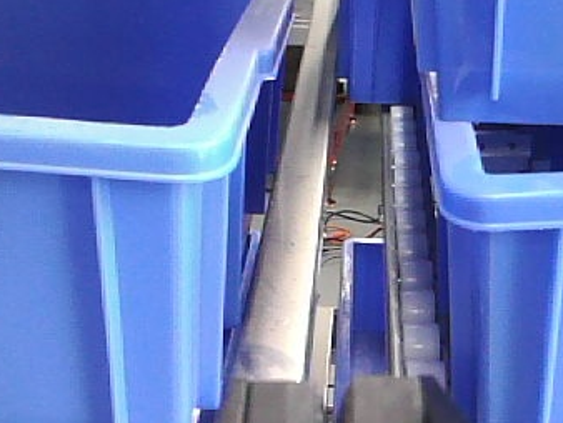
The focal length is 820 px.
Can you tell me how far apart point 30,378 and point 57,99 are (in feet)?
1.06

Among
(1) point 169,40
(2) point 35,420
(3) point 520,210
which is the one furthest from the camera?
(1) point 169,40

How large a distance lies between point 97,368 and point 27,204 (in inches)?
3.12

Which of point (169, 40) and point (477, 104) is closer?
point (477, 104)

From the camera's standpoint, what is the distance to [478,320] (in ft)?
1.13

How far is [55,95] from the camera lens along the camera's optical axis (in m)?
0.63

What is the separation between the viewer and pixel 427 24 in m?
0.36

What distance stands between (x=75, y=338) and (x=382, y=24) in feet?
1.66

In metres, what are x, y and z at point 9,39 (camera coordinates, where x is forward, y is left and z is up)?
(0.617, 0.199, 0.126)

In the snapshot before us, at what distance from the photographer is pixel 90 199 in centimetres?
30.8

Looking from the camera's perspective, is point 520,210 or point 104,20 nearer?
point 520,210

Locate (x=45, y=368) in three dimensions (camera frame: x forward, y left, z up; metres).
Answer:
(0.349, 0.097, -0.065)

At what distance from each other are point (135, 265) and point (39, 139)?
0.06 meters

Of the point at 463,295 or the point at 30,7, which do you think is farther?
the point at 30,7

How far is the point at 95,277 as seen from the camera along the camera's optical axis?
1.067ft

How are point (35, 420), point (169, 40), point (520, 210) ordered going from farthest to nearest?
point (169, 40)
point (35, 420)
point (520, 210)

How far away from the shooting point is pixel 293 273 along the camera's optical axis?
0.49 metres

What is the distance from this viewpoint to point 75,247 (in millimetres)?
319

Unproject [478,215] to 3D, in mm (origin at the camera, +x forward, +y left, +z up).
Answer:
(305, -74, -1)

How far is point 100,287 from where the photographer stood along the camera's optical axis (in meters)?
0.33

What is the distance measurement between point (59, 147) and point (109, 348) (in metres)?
0.09

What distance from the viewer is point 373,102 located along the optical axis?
0.80 m

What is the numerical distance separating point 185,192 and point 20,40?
36.8 centimetres
